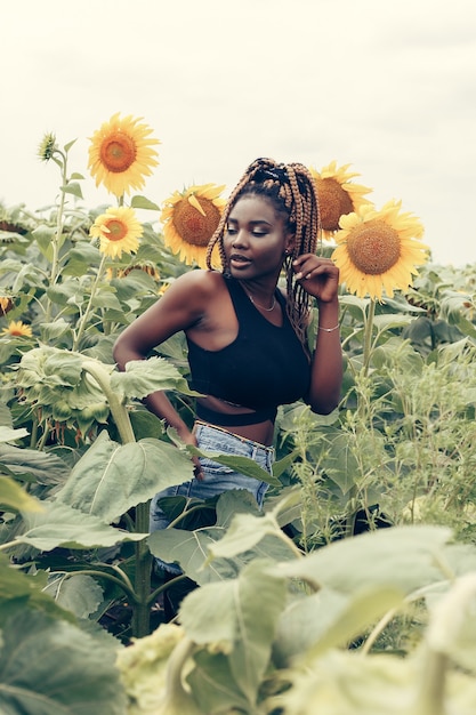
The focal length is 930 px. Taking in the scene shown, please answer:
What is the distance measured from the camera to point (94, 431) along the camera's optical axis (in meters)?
2.41

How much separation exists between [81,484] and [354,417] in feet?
1.74

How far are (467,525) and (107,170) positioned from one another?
1.83 metres

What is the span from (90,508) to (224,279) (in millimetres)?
790

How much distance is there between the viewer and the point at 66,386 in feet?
6.12

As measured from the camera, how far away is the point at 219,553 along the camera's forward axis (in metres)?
0.84

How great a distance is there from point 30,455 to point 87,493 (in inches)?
16.6

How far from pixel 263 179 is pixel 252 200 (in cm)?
11

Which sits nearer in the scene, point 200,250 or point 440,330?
point 200,250

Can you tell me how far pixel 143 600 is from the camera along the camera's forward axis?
2033 mm

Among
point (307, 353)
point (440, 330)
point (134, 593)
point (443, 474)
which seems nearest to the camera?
point (443, 474)

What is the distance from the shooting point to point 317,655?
1.96 feet

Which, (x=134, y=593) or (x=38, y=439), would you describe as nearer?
(x=134, y=593)

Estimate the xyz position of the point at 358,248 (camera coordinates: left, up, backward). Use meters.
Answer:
(-0.32, 0.29, -2.45)

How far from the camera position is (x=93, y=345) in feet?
9.82

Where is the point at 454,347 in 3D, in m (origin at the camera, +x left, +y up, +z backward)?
(-0.60, 0.03, -2.57)

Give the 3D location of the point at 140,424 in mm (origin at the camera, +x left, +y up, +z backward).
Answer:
(220, -151, -2105)

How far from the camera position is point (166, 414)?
2.23 metres

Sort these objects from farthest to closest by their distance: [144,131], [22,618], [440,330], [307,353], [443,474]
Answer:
[440,330] > [144,131] > [307,353] > [443,474] > [22,618]

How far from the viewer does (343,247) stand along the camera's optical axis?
2469 millimetres

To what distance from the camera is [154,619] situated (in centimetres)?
270

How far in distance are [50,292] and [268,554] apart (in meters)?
1.57
